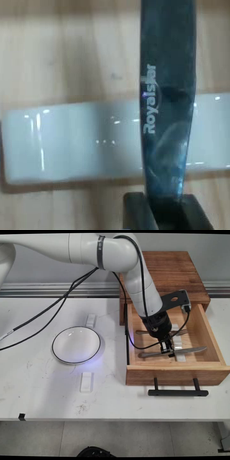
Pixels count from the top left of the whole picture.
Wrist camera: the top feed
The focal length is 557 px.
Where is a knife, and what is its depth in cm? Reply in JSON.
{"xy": [168, 68], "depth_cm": 17.4}
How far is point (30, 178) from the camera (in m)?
0.235
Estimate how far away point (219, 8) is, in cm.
26.8
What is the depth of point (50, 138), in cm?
23.9
